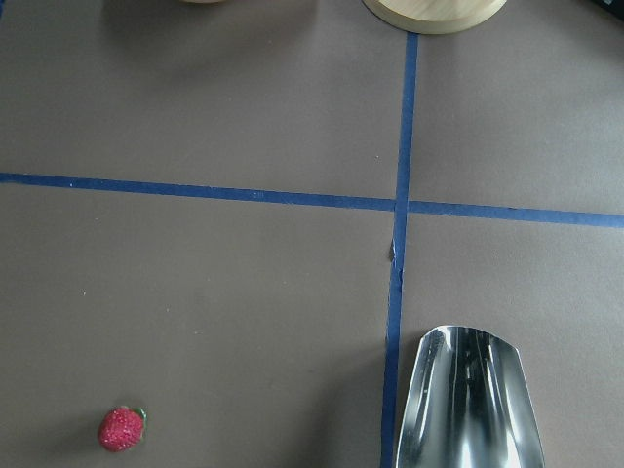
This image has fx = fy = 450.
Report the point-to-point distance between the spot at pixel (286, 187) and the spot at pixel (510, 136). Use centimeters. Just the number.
19
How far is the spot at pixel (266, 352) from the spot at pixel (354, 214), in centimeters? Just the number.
13
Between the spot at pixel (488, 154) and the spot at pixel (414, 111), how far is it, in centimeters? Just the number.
7
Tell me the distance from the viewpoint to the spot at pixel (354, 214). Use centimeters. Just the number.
37
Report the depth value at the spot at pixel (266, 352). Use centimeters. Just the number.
36
